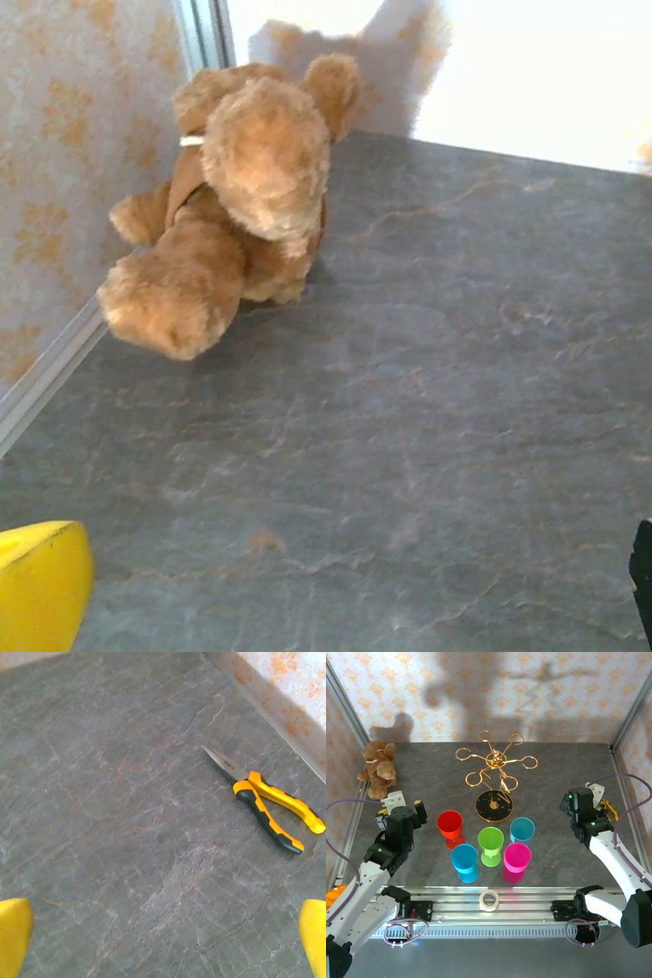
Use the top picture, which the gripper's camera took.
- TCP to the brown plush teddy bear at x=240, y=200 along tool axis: 21.4cm
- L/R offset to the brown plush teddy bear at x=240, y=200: left: 5.8cm
